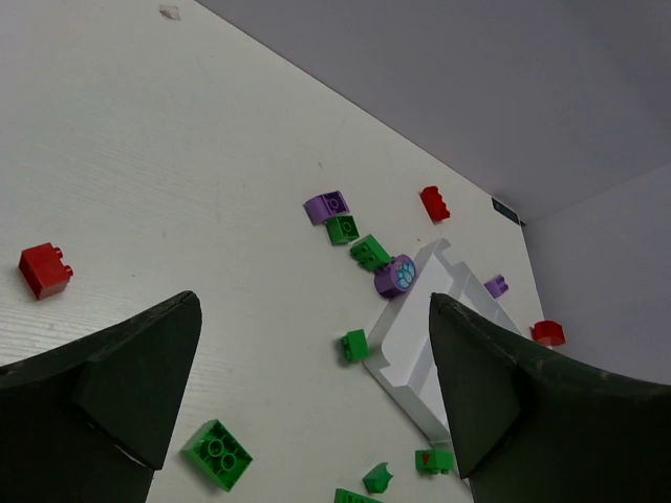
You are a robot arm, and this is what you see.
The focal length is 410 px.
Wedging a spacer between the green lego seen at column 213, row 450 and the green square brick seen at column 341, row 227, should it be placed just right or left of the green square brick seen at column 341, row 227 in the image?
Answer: left
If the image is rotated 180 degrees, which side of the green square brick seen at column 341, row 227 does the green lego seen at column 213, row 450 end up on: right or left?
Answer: right
